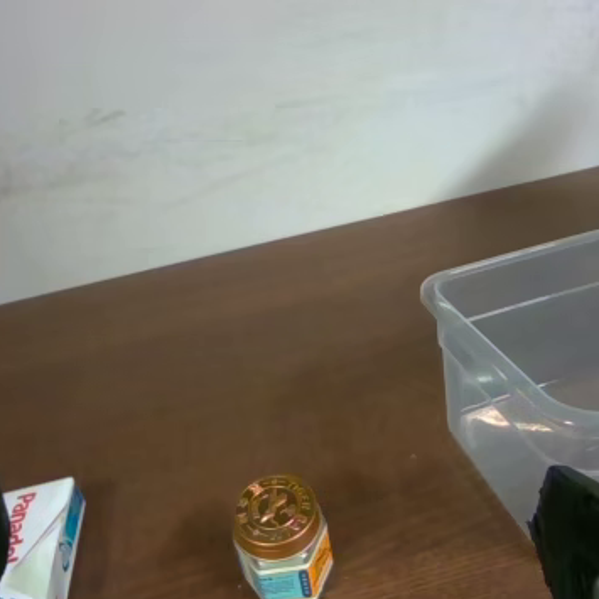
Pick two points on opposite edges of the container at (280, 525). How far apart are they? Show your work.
True size ≈ 4.0 cm
Opposite edges: (237, 548), (327, 533)
Size in the image = √((327 - 237)² + (548 - 533)²) = 91 px
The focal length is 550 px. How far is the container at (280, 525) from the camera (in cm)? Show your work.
Distance from the camera = focal length × true size / size in the image = 550 × 4.0 / 91 = 24.2 cm
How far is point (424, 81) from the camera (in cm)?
58.9
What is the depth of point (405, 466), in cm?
31.6
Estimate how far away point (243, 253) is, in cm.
62.0
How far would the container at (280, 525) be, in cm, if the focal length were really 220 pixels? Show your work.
Distance from the camera = focal length × true size / size in the image = 220 × 4.0 / 91 = 9.7 cm
